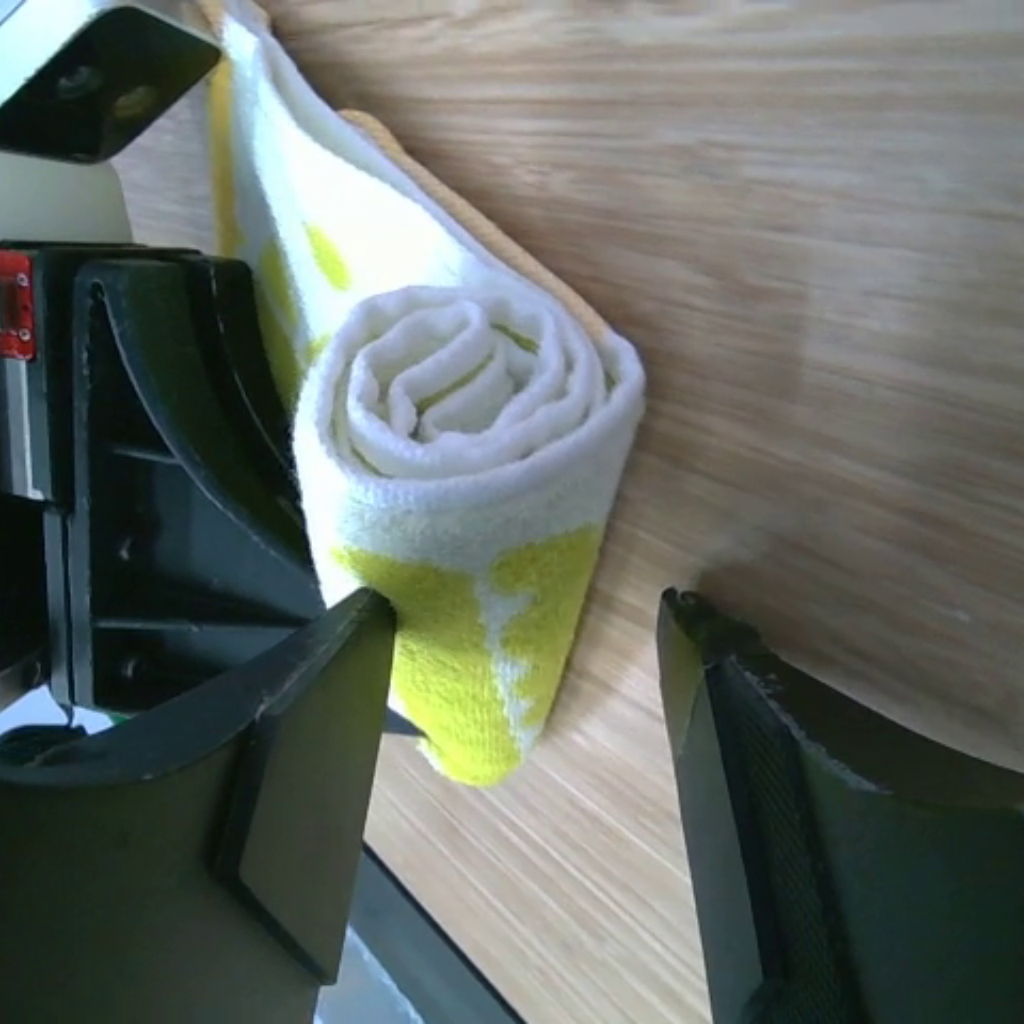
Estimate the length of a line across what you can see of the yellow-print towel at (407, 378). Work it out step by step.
Real size ≈ 5.0 cm
Opposite edges: (297, 410), (601, 322)
Size in the image = √((601 - 297)² + (410 - 322)²) = 316 px
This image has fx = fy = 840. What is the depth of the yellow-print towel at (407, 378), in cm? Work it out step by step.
Distance = focal length · real size / size in the image = 840 · 5.0 / 316 = 13.3 cm
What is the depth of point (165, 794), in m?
0.061
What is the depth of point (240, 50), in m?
0.167
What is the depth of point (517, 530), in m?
0.128
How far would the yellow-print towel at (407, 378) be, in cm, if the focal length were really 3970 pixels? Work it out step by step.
Distance = focal length · real size / size in the image = 3970 · 5.0 / 316 = 62.8 cm
